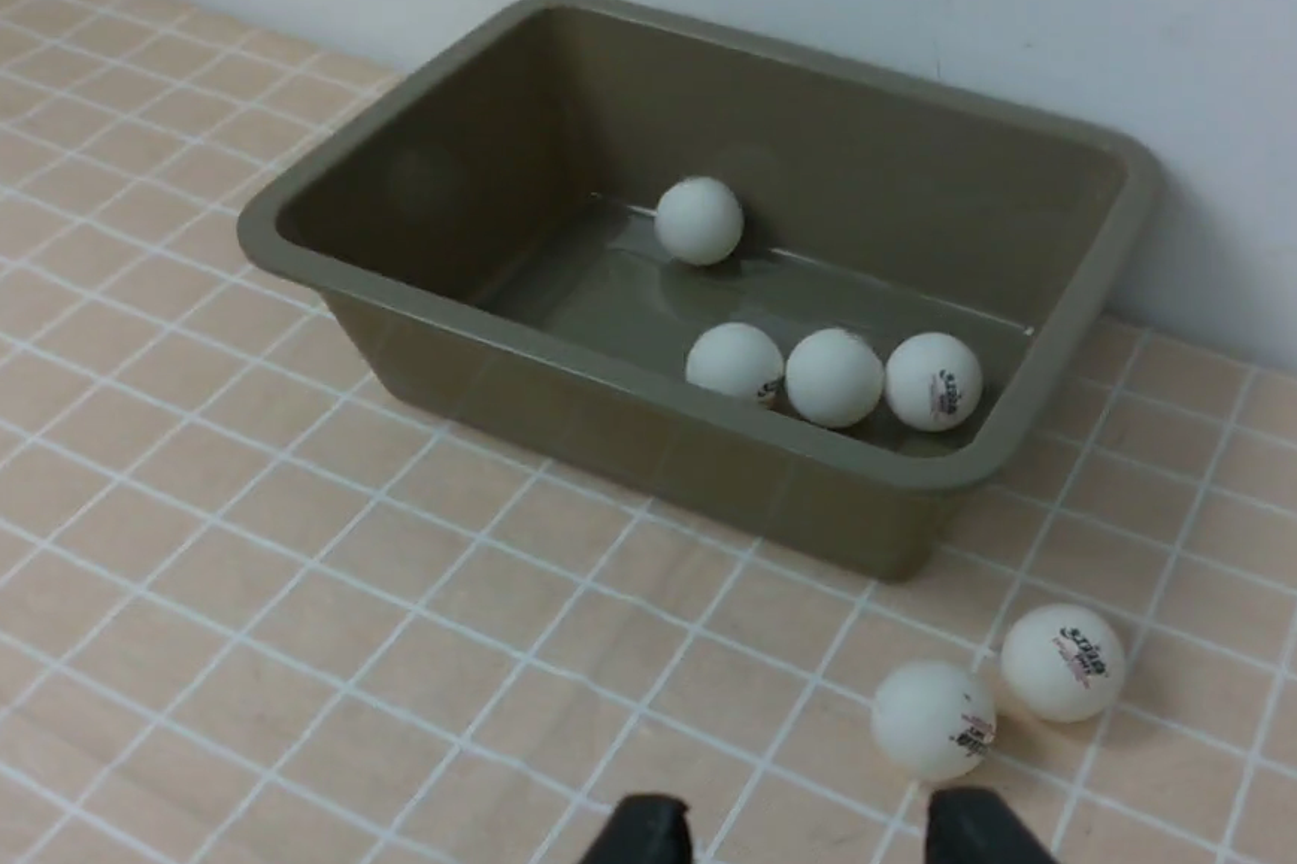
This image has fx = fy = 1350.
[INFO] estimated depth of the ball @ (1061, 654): 44.0 cm
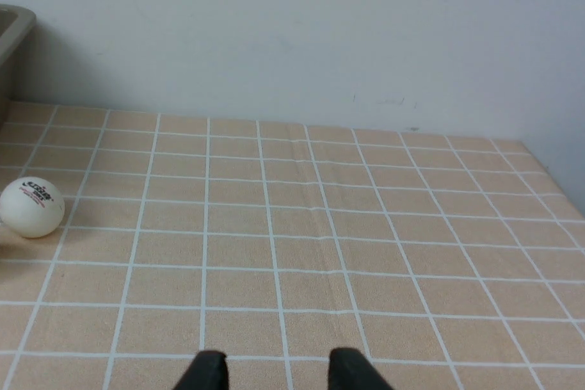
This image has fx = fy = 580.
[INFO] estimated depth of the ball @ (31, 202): 37.1 cm
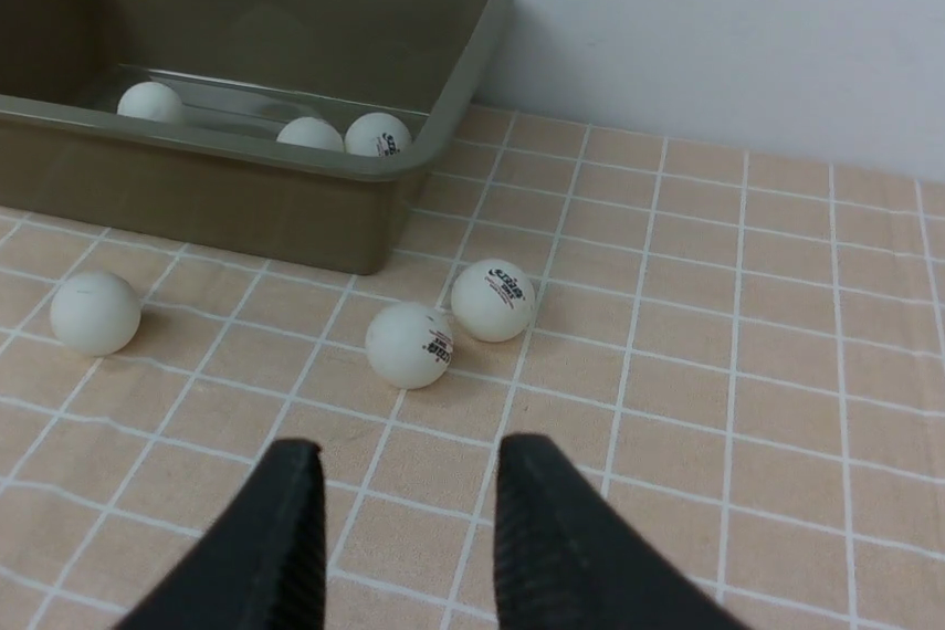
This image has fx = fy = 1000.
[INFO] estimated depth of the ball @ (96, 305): 46.3 cm
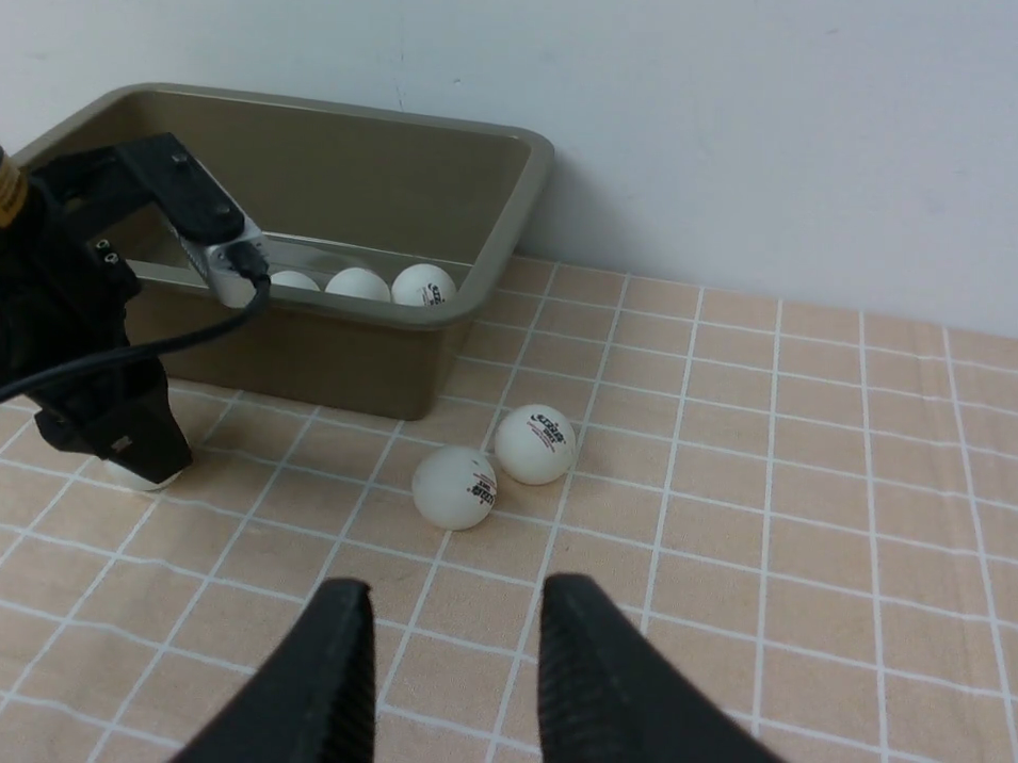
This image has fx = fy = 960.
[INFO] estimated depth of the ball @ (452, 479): 44.3 cm
